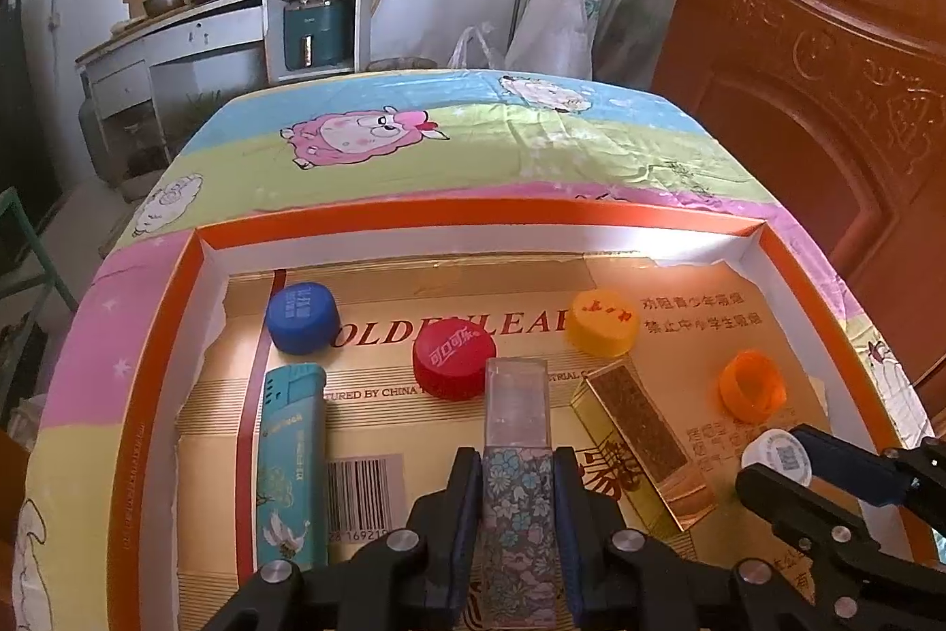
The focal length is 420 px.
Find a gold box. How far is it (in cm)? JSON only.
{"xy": [660, 480], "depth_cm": 11.7}
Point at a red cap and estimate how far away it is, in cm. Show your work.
Position in the image: (453, 347)
Endpoints: (438, 396), (465, 320)
Span in pixels = sqrt((465 - 438)^2 + (396 - 320)^2) = 81 px
Physical span ≈ 2.9 cm
Distance = focal length * physical span / span in pixels = 420 * 2.9 / 81 = 15.0 cm
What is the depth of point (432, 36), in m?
1.398
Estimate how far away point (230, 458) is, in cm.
11.6
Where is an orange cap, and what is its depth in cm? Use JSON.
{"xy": [752, 381], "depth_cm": 15.8}
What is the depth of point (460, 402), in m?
0.143
